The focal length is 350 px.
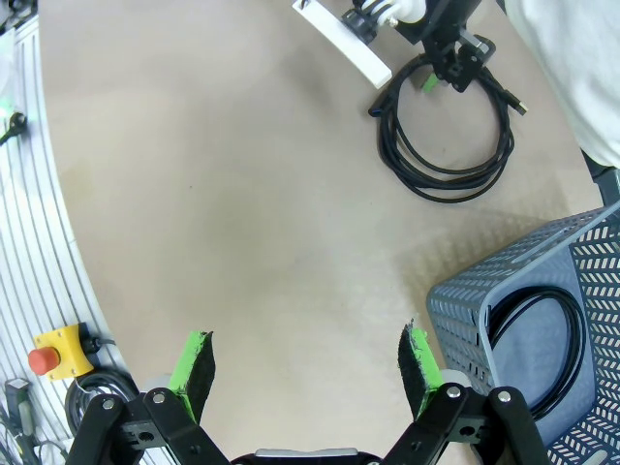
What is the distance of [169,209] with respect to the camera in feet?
1.06

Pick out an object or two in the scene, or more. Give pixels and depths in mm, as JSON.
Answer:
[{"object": "yellow emergency-stop box", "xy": [53, 354], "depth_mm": 381}, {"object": "basket", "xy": [465, 301], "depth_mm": 237}, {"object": "coil", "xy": [450, 145], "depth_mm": 340}]

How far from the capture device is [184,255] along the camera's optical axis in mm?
323

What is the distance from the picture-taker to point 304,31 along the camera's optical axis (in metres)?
0.34

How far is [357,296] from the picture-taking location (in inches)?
13.00

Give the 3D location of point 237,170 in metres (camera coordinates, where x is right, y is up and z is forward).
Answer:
(-0.070, 0.068, 0.329)

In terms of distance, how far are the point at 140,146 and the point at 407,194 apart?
276 millimetres

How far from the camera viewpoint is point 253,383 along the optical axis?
0.32 m

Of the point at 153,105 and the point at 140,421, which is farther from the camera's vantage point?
the point at 153,105

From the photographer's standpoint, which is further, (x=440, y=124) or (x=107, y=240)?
(x=440, y=124)

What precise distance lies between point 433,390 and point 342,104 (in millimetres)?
304

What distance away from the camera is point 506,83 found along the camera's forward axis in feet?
1.14

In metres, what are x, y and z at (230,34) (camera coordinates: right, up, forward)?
(-0.088, 0.227, 0.334)

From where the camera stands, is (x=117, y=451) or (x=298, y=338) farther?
(x=298, y=338)

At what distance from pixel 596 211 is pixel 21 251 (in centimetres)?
77.4

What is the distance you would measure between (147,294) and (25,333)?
1.198 ft

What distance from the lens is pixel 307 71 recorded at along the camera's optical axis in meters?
0.34

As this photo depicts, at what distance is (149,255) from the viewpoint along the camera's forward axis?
32.2 centimetres
